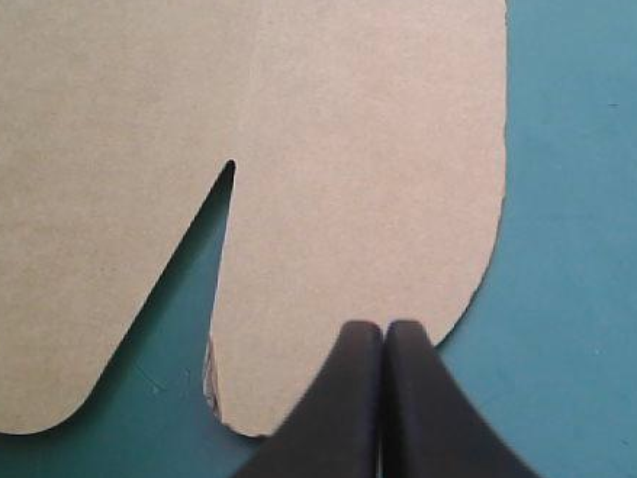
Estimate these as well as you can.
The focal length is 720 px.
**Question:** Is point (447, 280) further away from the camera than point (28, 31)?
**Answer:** No

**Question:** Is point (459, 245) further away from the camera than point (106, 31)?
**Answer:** No

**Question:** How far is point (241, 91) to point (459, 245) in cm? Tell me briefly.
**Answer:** Around 10.3 cm, point to point.

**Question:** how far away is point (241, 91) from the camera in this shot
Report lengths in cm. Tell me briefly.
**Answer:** Roughly 27.8 cm.

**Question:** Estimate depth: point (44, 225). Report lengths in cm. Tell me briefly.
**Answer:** Close to 26.0 cm.

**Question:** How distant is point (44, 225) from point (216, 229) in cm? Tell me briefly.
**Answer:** They're about 5.9 cm apart.

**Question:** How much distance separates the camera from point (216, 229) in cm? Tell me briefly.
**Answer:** Somewhere near 25.7 cm.

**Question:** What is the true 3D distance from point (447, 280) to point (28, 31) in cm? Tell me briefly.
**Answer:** Best guess: 19.4 cm.

